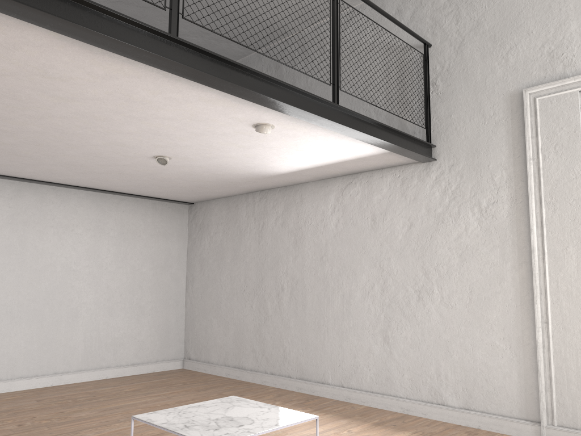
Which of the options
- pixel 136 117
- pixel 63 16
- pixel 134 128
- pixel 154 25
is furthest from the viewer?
pixel 154 25

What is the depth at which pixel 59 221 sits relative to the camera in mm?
6336

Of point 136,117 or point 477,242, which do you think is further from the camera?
point 477,242

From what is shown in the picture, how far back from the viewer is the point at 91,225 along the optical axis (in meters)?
6.63

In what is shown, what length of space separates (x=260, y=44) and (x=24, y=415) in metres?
5.12

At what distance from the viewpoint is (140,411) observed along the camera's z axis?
16.1ft

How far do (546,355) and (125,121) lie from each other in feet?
12.5

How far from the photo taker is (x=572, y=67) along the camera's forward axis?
415cm

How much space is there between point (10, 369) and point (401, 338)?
4443 millimetres

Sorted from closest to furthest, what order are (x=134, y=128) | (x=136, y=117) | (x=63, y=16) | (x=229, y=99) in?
(x=63, y=16), (x=229, y=99), (x=136, y=117), (x=134, y=128)

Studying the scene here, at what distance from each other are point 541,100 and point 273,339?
12.9ft

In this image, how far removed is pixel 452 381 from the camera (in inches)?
181

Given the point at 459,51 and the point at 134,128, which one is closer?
the point at 134,128

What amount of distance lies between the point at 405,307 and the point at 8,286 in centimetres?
451

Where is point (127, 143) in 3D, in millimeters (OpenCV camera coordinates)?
(-1437, -695, 4432)

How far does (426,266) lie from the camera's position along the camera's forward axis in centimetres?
490

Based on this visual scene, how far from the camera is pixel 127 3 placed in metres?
5.79

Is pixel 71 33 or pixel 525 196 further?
pixel 525 196

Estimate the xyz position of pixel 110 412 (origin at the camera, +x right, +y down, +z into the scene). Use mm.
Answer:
(-1741, 1836, 4861)

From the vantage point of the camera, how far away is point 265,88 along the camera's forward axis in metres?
3.33

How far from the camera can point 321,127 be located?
3954 millimetres

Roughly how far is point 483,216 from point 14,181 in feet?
17.2

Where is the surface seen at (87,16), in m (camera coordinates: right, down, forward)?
(-1.00, -1.01, 2.47)
